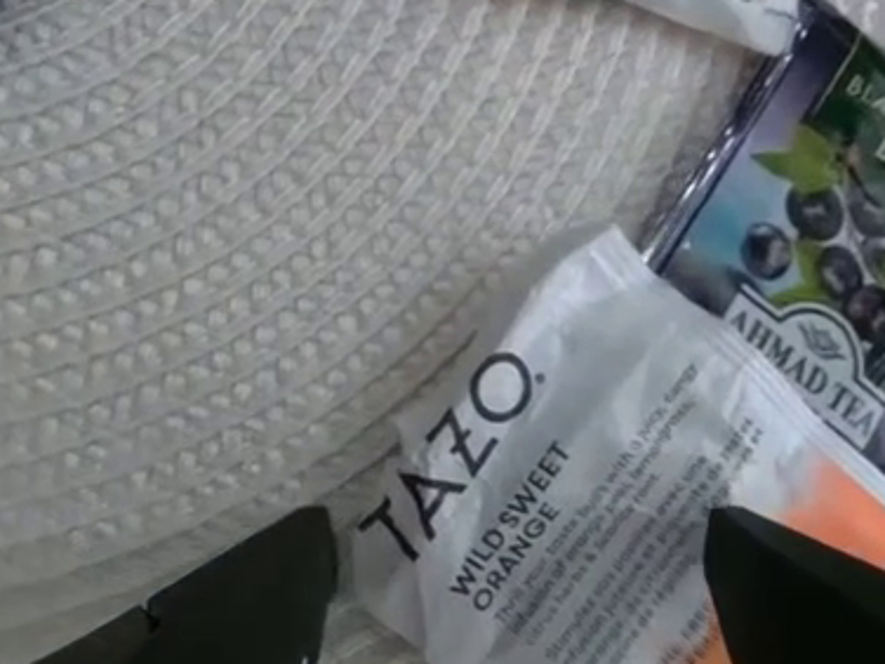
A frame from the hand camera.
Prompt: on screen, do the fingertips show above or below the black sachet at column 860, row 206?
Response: Below.

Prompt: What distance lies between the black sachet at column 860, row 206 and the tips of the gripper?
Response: 7.4 cm.

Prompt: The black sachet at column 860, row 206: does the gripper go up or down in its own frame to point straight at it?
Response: Up.

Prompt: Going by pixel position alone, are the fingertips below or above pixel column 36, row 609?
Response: Above.

